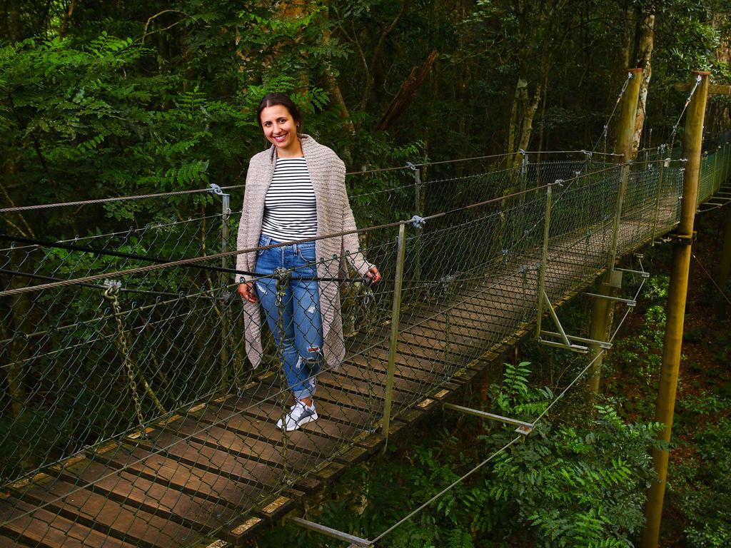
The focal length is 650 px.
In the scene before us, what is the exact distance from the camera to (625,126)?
6.41 metres

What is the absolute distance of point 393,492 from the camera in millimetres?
4840

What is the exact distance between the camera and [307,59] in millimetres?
4238

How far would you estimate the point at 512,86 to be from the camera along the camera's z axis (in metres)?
10.9

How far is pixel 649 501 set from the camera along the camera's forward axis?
6508 millimetres

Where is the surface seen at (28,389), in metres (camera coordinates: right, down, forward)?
(-2.63, 0.90, 5.03)

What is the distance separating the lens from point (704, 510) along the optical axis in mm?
6922

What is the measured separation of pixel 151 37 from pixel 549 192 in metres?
4.21

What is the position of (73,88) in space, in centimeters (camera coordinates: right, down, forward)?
(-150, -95, 331)

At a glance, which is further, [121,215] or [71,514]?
[121,215]

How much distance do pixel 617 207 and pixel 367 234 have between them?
74.2 inches

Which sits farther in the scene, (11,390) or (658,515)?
(658,515)

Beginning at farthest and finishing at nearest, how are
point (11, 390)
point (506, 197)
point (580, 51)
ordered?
point (580, 51) → point (11, 390) → point (506, 197)

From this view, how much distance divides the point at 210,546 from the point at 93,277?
0.88 meters

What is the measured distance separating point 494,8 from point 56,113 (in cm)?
536

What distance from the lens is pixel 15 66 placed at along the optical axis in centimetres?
312

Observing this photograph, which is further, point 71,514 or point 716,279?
point 716,279

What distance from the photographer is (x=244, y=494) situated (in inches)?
85.0

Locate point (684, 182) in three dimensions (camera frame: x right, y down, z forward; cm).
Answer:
(317, -91, 641)

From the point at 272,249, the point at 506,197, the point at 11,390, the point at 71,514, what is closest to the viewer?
the point at 71,514

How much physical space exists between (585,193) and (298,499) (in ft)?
11.3

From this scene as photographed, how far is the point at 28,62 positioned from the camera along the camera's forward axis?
3.20 metres

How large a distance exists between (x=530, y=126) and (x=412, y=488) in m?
4.32
